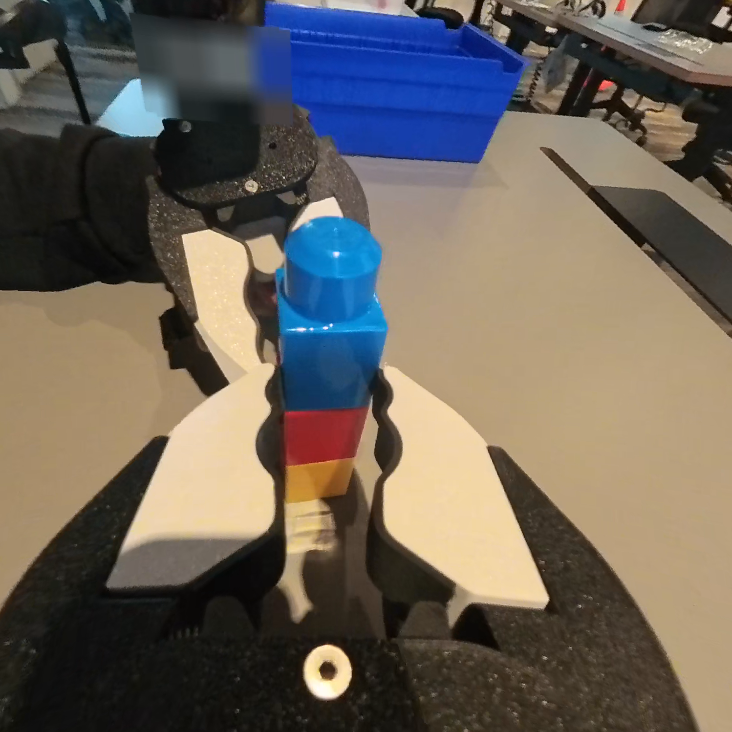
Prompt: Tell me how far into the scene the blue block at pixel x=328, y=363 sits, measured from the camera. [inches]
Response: 4.7

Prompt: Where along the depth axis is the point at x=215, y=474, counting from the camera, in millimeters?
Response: 77

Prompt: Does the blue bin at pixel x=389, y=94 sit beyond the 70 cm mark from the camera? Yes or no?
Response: No

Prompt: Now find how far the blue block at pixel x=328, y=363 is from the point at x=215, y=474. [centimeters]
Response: 5.3

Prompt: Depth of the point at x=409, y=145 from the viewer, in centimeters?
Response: 50.4

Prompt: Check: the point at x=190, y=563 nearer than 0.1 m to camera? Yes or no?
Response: Yes

